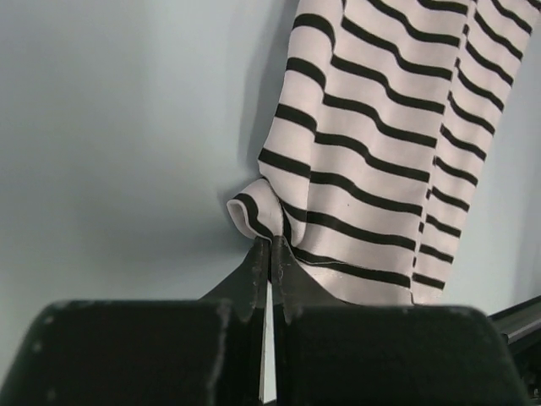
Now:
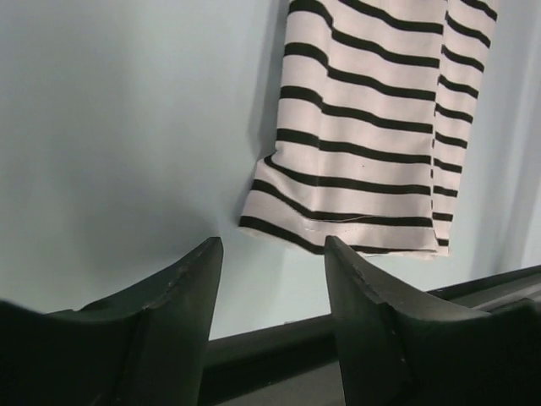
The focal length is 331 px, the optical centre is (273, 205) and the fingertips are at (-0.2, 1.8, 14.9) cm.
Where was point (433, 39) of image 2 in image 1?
[439, 83]
